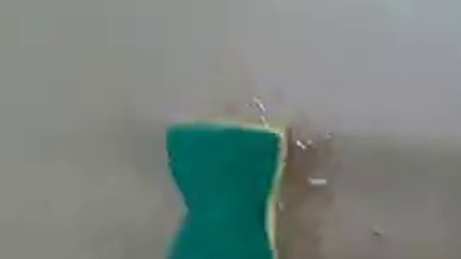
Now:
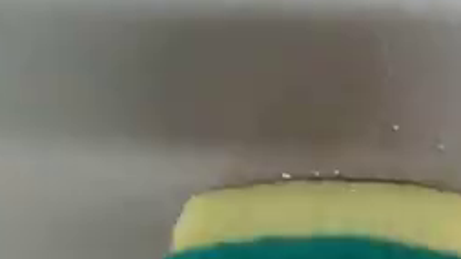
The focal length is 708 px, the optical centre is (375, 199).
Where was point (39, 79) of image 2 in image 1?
[128, 77]
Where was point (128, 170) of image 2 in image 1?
[158, 113]
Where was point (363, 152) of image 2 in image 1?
[247, 109]
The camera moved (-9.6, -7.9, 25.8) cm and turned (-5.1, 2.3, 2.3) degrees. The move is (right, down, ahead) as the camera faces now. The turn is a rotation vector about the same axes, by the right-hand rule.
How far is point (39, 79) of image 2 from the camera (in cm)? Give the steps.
In image 1: (128, 77)
Lens distortion: small
Without the rotation = (128, 77) rotated by (5.1, -2.3, -2.3) degrees = (84, 20)
Shift in y = 20 - 79 = -59 px
Pixels from centre = 20 - 199 = -179 px
Depth = (focal length * move down - pixels from centre * move ahead) / shift = (708 * (-7.9) - (-179) * 25.8) / (-59) = (-5593.2 - (-4618.2)) / (-59) = -975 / (-59) = 16.5 cm
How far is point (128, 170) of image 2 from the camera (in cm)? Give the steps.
In image 1: (158, 113)
Lens distortion: small
Without the rotation = (158, 113) rotated by (5.1, -2.3, -2.3) degrees = (118, 56)
Shift in y = 56 - 170 = -114 px
Pixels from centre = 56 - 199 = -143 px
Depth = (focal length * move down - pixels from centre * move ahead) / shift = (708 * (-7.9) - (-143) * 25.8) / (-114) = (-5593.2 - (-3689.4)) / (-114) = -1903.8 / (-114) = 16.7 cm
